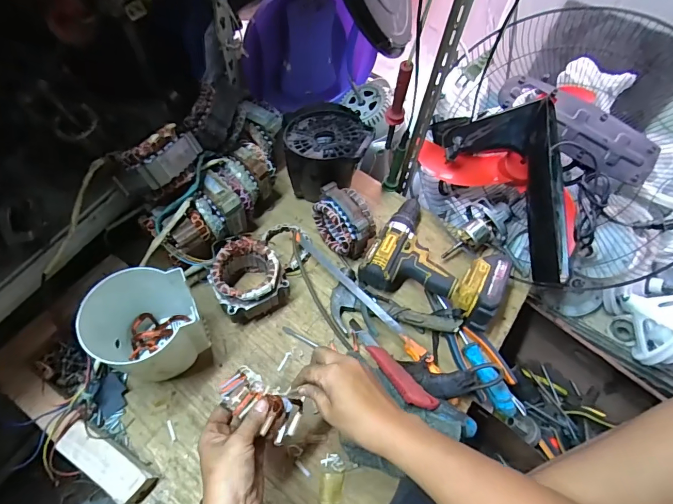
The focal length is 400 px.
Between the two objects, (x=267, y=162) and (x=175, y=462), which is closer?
(x=175, y=462)

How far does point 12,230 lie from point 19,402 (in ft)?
0.759

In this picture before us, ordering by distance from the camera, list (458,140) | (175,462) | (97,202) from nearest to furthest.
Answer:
(175,462), (97,202), (458,140)

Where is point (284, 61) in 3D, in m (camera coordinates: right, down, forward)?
(-0.099, -0.364, 0.765)

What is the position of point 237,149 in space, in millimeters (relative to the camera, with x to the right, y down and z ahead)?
(-165, -171, 667)

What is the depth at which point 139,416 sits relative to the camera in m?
0.562

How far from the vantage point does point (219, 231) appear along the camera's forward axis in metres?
0.645

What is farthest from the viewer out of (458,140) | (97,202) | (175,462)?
(458,140)

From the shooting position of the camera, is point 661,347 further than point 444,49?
Yes

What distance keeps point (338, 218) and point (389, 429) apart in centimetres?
33.3

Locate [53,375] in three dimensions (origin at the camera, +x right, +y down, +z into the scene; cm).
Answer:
(-39.6, 17.4, 56.3)

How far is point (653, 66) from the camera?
2.351 feet

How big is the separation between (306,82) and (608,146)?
0.564 meters

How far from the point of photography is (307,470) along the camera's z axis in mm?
543

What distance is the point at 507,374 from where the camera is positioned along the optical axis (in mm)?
608

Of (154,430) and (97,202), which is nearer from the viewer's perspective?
(154,430)

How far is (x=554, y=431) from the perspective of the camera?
2.640 ft

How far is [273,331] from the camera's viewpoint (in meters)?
0.634

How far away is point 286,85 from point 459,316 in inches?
21.97

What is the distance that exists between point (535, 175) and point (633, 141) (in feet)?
0.697

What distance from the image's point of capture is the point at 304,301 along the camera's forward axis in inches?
25.93

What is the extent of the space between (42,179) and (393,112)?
0.525m

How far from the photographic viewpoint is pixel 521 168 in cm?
68.0
